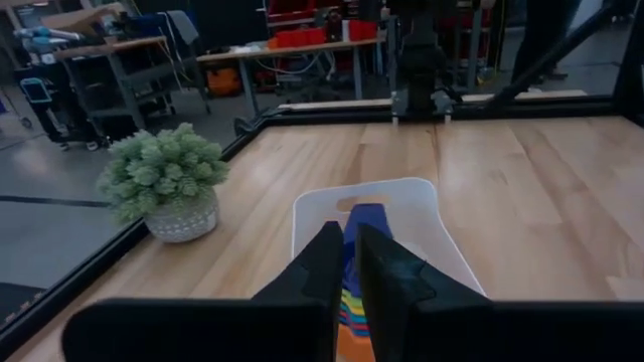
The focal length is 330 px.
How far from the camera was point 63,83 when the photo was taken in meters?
3.487

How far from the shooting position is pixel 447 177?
1.587 ft

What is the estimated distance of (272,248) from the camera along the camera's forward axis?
0.383 metres

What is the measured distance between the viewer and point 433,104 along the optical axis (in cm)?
70.2

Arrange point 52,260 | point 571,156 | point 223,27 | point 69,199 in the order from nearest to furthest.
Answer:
point 571,156 < point 52,260 < point 69,199 < point 223,27

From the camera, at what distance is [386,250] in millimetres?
83

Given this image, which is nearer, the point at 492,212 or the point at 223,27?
the point at 492,212

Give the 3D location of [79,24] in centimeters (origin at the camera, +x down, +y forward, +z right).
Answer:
(-170.5, 343.3, -260.6)

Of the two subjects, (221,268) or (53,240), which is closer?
(221,268)

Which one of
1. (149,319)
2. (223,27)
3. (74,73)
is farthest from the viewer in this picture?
(223,27)

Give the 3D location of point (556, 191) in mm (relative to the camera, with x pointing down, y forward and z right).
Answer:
(9, 415, 299)

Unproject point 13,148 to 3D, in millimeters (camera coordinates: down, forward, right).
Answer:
(-465, 4142, -3994)

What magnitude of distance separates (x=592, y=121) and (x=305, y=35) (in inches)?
113.53

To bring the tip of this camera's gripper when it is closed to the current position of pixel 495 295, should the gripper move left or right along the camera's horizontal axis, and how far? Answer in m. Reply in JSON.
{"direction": "right", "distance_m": 0.142}

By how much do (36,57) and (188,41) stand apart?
152.7 centimetres

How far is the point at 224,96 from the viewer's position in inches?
184.62

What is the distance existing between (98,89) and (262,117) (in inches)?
143.54

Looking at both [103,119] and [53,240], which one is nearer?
[53,240]

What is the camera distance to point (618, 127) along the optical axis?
564mm

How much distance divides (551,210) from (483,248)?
116 mm

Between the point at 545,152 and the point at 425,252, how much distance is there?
36.7 cm

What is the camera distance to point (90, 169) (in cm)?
317.8

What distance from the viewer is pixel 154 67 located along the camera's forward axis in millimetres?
3612

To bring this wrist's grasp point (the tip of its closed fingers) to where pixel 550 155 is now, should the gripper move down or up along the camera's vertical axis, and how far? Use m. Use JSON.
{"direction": "up", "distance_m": 0.065}

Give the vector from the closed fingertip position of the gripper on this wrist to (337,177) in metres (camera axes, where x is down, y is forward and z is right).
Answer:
(-0.030, 0.420, 0.011)

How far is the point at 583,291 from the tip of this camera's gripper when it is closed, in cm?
28.4

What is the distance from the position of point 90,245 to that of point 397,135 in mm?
2188
